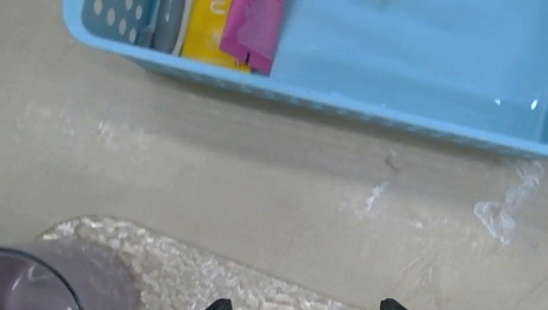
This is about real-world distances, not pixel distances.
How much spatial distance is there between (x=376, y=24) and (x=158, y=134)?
0.160 metres

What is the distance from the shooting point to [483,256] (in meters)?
0.323

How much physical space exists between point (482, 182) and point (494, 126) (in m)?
0.038

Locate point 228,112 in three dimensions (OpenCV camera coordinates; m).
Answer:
(-0.029, -0.027, 0.338)

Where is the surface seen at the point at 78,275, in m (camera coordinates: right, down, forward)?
(-0.096, 0.060, 0.256)

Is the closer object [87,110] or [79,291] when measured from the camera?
[79,291]

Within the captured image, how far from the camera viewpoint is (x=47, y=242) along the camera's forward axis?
30.9 centimetres

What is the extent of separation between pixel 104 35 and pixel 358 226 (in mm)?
187

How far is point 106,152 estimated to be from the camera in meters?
0.340

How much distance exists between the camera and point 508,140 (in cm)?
24.5

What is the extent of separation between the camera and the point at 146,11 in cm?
33.0

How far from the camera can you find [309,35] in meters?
0.336

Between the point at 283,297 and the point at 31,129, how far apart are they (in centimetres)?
19.6

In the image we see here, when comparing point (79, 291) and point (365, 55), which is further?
point (365, 55)

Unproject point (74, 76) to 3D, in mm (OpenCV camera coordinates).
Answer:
(-129, -50, 344)

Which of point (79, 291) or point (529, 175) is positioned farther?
point (529, 175)

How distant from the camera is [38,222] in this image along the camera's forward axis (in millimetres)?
338

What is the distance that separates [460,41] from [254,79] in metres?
0.158

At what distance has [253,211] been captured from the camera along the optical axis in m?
0.332

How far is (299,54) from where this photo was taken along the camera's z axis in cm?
33.5

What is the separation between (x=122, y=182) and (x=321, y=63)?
0.150 metres
